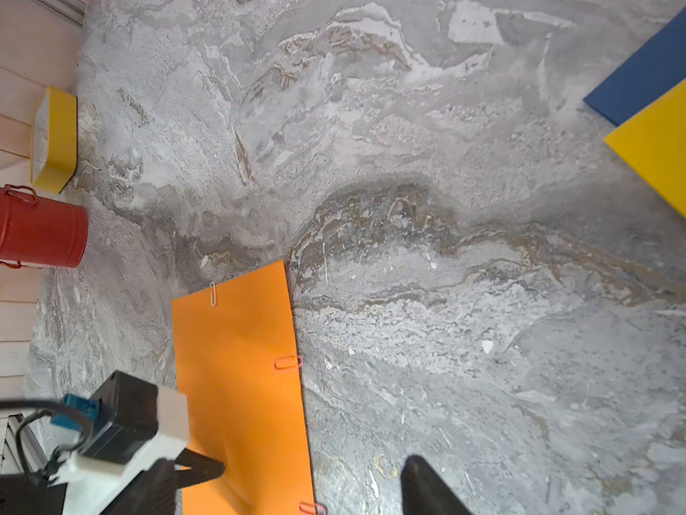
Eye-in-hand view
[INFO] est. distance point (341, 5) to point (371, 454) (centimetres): 28.7
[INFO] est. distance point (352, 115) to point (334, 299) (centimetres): 11.8
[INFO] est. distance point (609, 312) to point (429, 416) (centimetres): 9.3
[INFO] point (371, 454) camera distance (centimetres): 21.4
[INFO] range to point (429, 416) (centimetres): 20.0
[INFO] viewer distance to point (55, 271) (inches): 21.2
